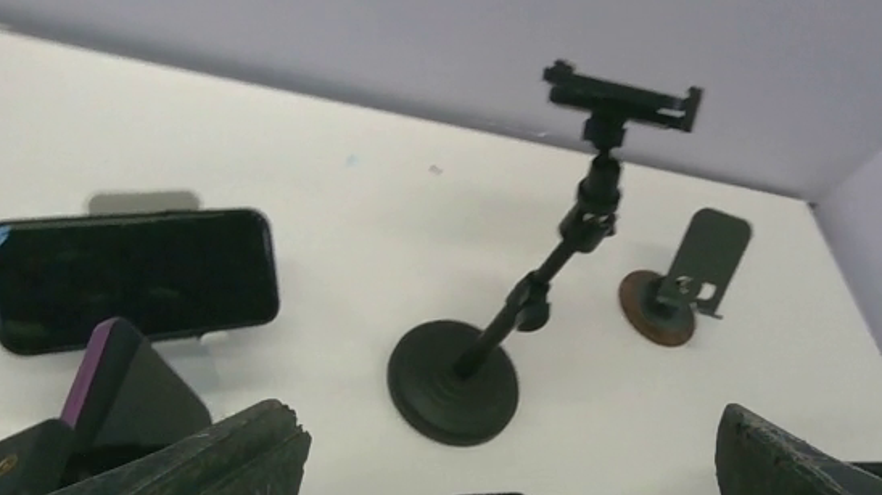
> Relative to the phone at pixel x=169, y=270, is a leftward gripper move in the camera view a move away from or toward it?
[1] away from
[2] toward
[2] toward
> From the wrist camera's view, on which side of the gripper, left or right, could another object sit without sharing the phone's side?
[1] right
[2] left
[1] right
